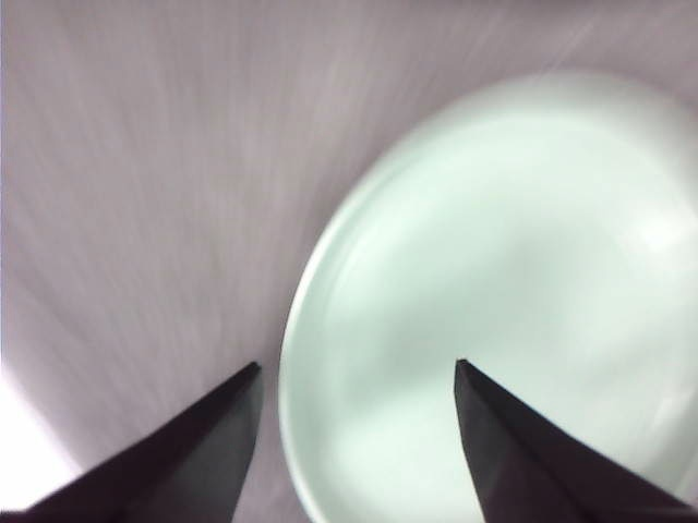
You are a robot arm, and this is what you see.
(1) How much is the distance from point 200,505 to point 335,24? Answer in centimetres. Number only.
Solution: 16.8
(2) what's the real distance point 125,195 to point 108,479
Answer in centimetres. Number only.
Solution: 13.0
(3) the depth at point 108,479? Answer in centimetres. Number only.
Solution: 7.4
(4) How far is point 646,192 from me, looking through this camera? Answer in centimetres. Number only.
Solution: 20.9
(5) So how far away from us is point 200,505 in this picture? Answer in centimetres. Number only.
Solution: 8.5
